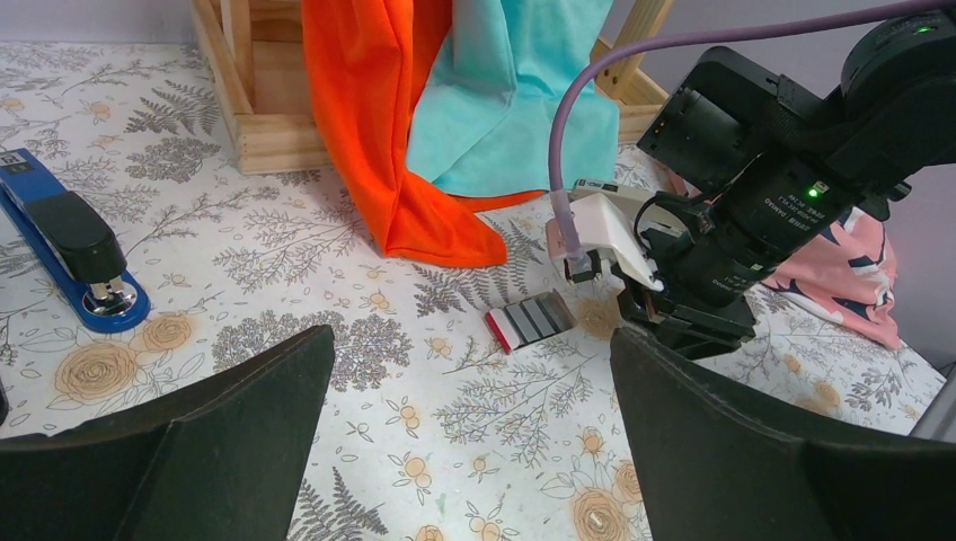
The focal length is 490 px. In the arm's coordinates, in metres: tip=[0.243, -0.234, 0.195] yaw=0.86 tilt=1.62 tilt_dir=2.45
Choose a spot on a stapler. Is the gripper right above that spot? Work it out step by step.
Stapler: pixel (68, 233)
Where the gripper would land: (382, 517)
Error right in the image ≈ -0.199 m
Error up in the image ≈ 0.108 m
Image right, in the arm's axes = (cos(yaw), sin(yaw)) = (cos(0.86), sin(0.86)) = (0.652, 0.758)
Image up, in the arm's axes = (-sin(yaw), cos(yaw)) = (-0.758, 0.652)
Move = error right × image right + error up × image up = -0.199 × (0.652, 0.758) + 0.108 × (-0.758, 0.652) = (-0.212, -0.080) m
Goal = tip + move = (0.243, -0.234) + (-0.212, -0.080) = (0.031, -0.314) m
Length of the move = √((-0.212)² + (-0.080)²) = 0.227 m
Lined up (within 0.02 m)? 0.227 ≥ 0.02, so no
